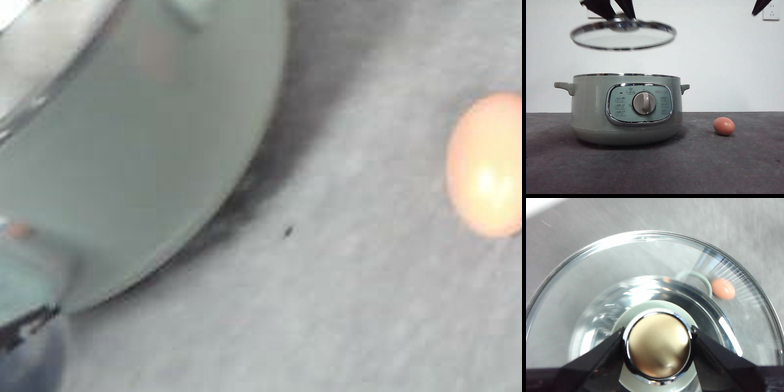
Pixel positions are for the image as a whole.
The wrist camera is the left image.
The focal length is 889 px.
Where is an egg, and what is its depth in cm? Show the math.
Pixel: (501, 163)
Endpoints: (501, 94), (501, 236)
Apparent span = 236 - 94 = 142 px
Real span: about 5.6 cm
Depth = focal length * real span / apparent span = 889 * 5.6 / 142 = 35.1 cm
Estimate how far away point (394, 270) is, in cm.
37.1
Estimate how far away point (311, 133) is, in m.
0.408
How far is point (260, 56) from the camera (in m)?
0.367
